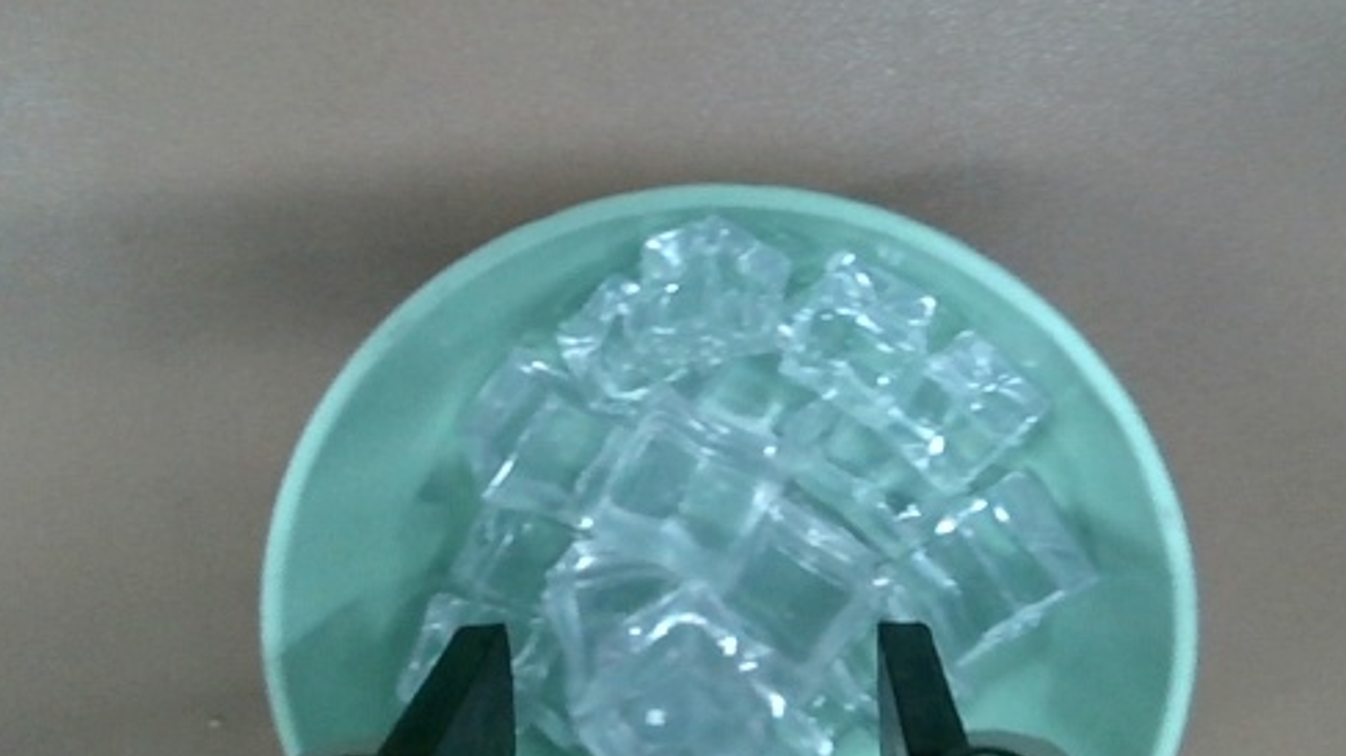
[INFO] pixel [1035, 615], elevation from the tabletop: 3.1 centimetres.
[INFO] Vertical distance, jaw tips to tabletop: 4.1 centimetres.
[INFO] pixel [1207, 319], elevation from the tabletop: 0.0 centimetres.
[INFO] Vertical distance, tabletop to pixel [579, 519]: 2.6 centimetres.
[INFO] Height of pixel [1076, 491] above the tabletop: 3.5 centimetres.
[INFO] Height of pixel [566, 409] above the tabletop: 2.3 centimetres.
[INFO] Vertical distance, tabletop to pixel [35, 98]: 0.0 centimetres.
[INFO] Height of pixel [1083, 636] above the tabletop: 3.7 centimetres.
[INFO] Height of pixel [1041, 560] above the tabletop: 3.1 centimetres.
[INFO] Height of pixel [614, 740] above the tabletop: 2.9 centimetres.
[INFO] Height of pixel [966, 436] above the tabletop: 2.8 centimetres.
